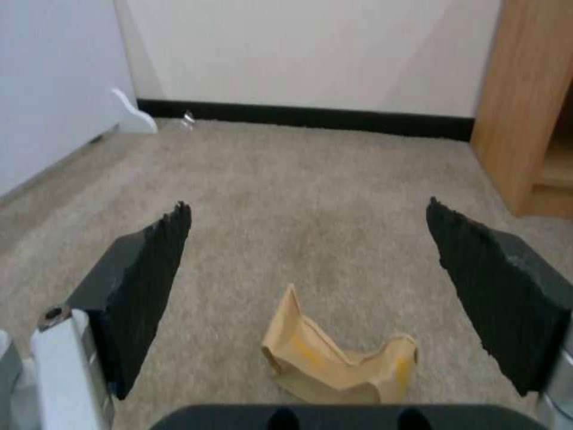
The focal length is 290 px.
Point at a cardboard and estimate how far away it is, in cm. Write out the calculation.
Position in the image: (313, 369)
Endpoints: (267, 329), (405, 389)
Span in the image = √((405 - 267)² + (389 - 329)²) = 150 px
Physical span ≈ 15.0 cm
Distance = focal length × physical span / span in the image = 290 × 15.0 / 150 = 29.0 cm
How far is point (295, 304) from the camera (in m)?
0.362
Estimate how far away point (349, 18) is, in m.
0.805
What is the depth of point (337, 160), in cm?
79.8
